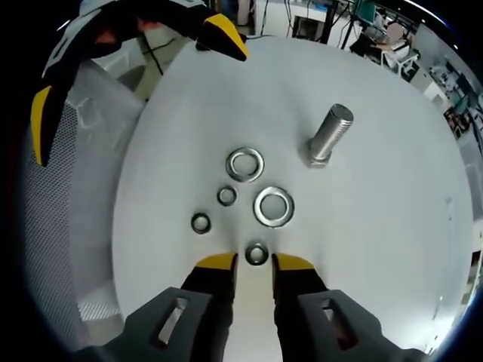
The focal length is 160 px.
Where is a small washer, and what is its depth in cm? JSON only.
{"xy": [245, 151], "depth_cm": 15.4}
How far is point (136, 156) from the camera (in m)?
0.16
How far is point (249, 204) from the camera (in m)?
0.14
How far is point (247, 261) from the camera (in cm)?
12.1
